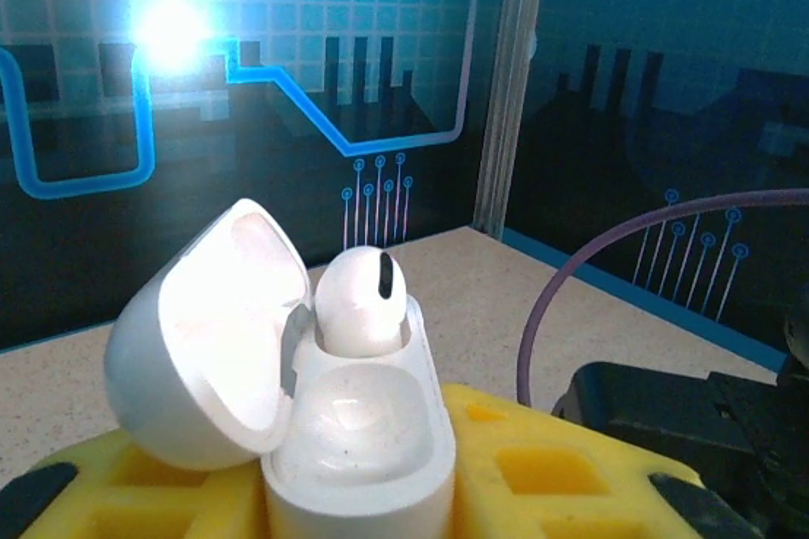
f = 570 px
- The lid near (x=202, y=345): how wide? Measure in cm.
- 2.2 centimeters
